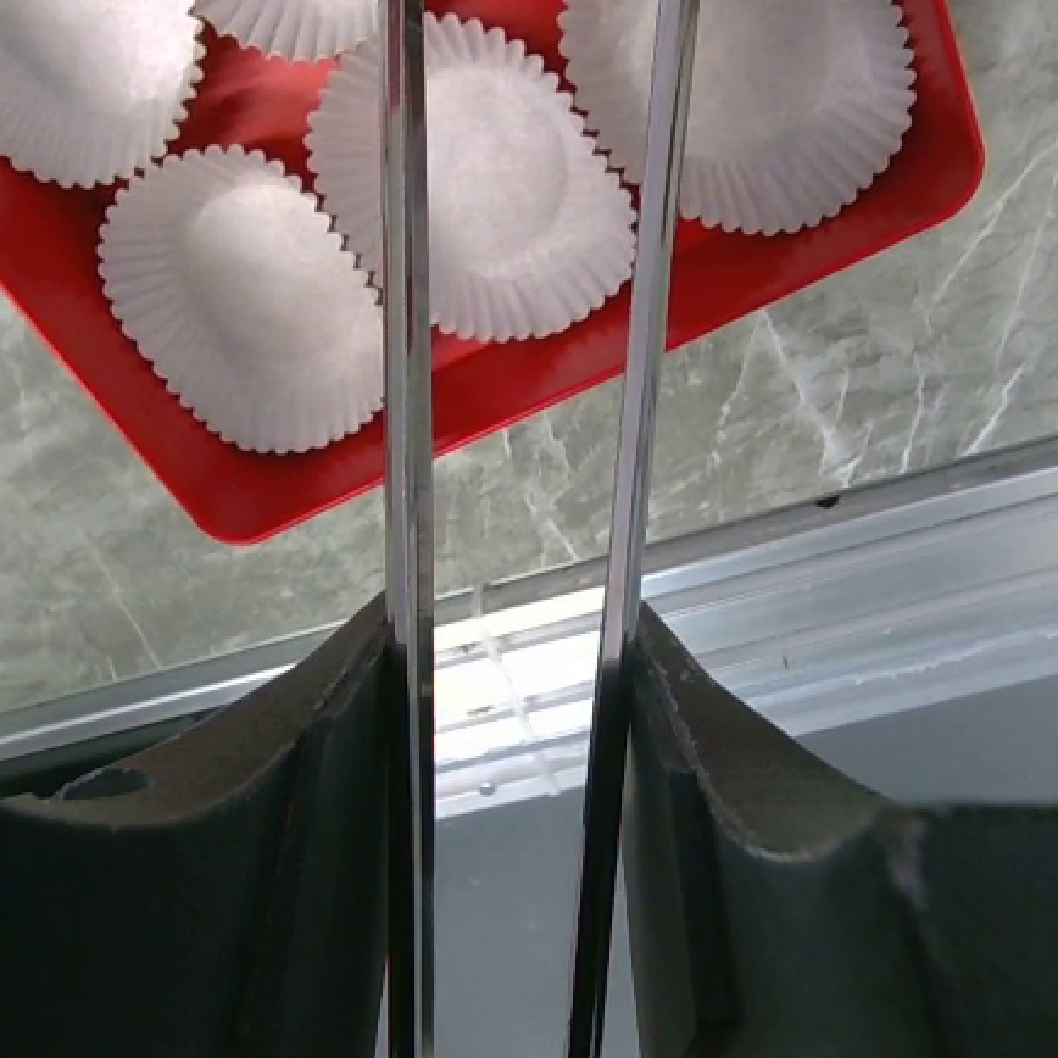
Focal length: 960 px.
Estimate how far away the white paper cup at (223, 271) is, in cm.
24.2
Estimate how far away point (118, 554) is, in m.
0.314
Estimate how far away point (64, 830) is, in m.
0.042
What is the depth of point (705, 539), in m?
0.317
